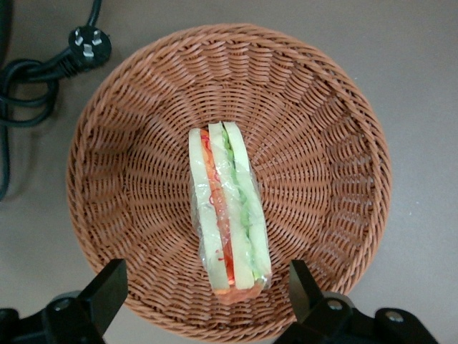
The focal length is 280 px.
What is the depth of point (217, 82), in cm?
27.6
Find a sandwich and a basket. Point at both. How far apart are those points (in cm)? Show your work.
Sandwich: pixel (227, 208), depth ≈ 21.2 cm
Basket: pixel (321, 143), depth ≈ 28.3 cm
Offset in the image plane ≈ 11.2 cm
Depth offset = 28.3 - 21.2 = 7.1 cm
Total distance = √(offset in the image plane² + depth offset²) = √(11.2² + 7.1²) = 13.3 cm
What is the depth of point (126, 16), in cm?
28.2
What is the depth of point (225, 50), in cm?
24.3
